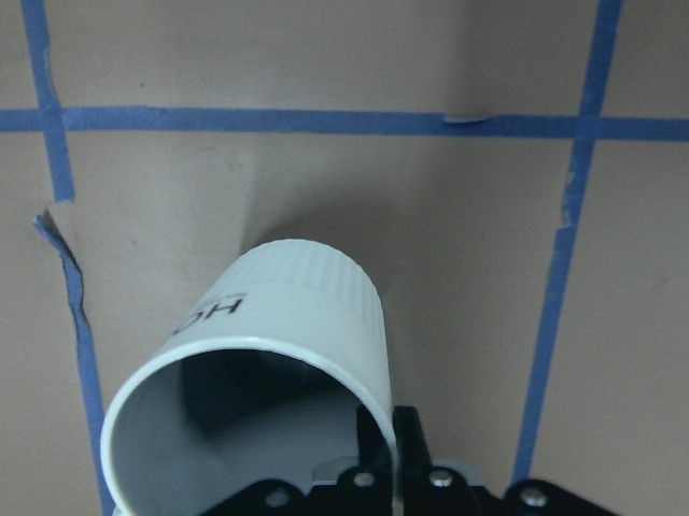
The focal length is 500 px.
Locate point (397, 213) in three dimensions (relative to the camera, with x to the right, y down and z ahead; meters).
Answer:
(0.025, -0.023, 0.246)

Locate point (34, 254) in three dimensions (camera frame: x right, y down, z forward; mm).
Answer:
(-155, -3, 247)

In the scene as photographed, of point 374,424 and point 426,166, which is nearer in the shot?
point 374,424

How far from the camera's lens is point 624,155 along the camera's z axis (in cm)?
24.1

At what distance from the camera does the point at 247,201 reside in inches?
9.55

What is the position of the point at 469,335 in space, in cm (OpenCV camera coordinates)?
(6.6, 4.1, 26.8)

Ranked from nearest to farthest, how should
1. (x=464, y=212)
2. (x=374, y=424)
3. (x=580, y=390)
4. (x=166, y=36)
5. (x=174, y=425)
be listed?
(x=374, y=424)
(x=174, y=425)
(x=166, y=36)
(x=464, y=212)
(x=580, y=390)

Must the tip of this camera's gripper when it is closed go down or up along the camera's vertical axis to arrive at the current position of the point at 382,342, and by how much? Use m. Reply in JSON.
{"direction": "up", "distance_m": 0.029}

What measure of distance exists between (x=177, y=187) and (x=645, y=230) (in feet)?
0.769

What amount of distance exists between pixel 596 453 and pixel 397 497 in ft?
0.732

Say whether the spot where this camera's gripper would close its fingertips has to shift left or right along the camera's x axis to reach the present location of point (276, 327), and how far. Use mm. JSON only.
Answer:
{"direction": "left", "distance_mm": 31}

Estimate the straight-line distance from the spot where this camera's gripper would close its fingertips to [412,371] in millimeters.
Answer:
116

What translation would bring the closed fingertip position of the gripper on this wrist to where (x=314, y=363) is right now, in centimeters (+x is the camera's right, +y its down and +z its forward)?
(-2.1, -3.2, -3.6)

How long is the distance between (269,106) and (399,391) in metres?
0.165

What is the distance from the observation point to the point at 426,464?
121 mm

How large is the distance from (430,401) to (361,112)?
0.161m

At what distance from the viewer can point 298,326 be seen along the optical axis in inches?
5.15

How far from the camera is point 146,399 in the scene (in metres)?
0.149

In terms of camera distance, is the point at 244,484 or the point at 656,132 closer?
the point at 244,484

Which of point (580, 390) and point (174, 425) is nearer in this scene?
point (174, 425)

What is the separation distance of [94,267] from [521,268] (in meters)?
0.217

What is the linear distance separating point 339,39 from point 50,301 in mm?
194

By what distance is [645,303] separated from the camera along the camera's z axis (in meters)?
0.266

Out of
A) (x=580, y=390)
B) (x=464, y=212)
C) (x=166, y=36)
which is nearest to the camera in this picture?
(x=166, y=36)

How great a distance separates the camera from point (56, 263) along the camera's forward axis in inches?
9.81

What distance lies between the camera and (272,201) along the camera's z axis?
0.797 ft

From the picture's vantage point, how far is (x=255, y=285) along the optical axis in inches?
6.02
